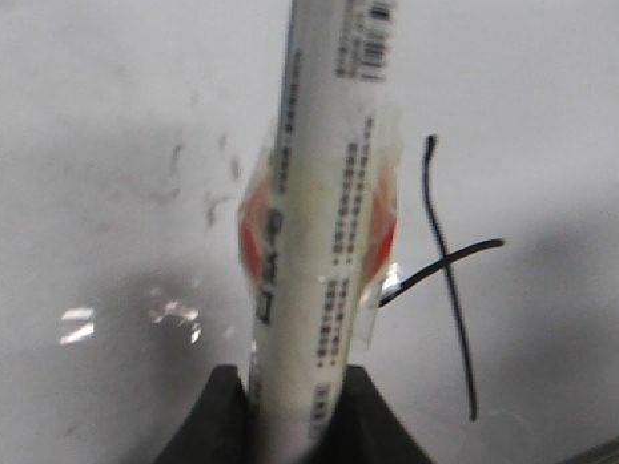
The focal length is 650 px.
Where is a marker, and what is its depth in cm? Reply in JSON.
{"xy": [317, 226], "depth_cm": 9.5}
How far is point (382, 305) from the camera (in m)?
0.179
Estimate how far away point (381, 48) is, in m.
0.091
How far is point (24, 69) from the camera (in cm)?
13.5
